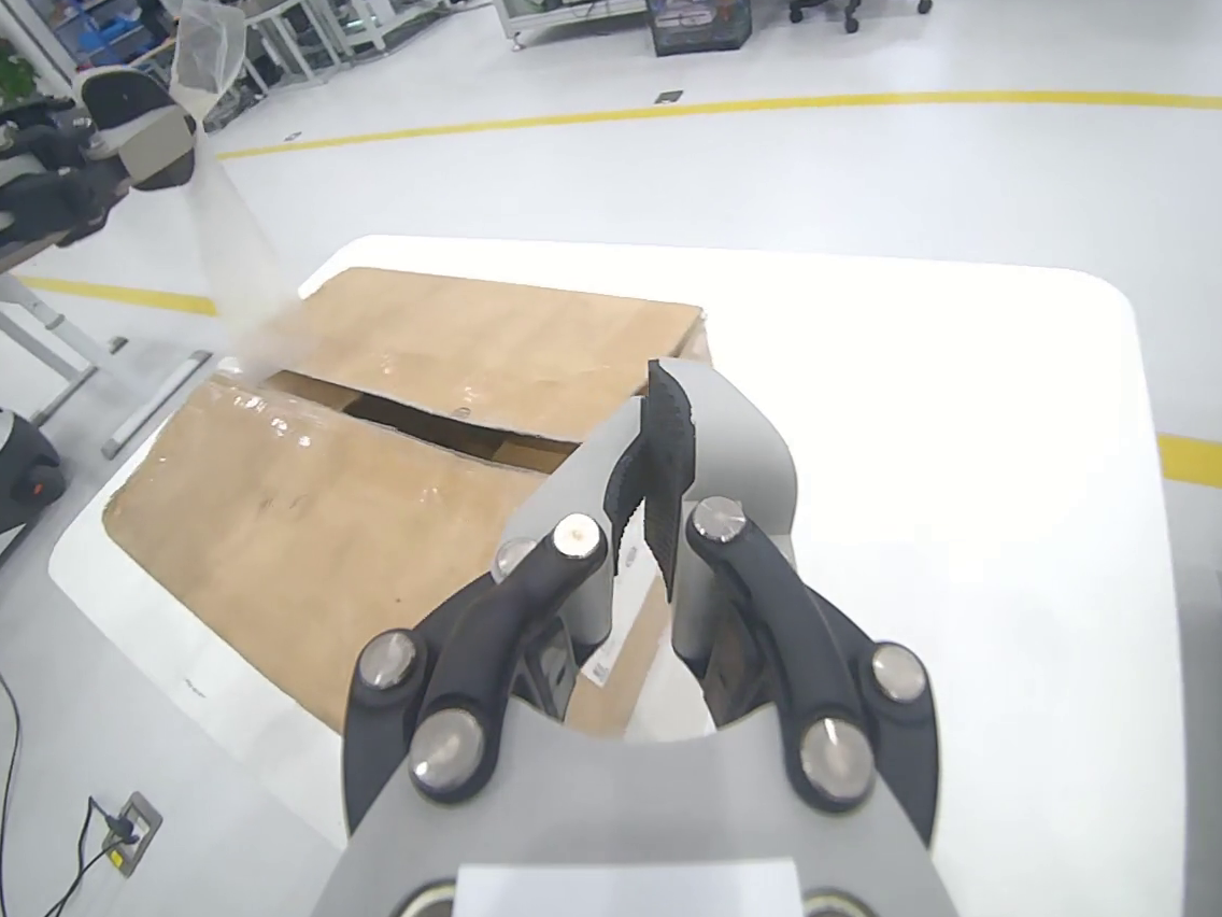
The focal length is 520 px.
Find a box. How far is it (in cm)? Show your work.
Pixel: (312, 509)
Edge pixels: (205, 622), (533, 287)
Size in the image = √((533 − 205)² + (622 − 287)²) = 469 px
True size ≈ 23.7 cm
Distance = focal length × true size ÷ size in the image = 520 × 23.7 ÷ 469 = 26.3 cm
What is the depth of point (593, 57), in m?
2.809
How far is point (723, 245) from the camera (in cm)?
155.3
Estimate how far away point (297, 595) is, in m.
0.222
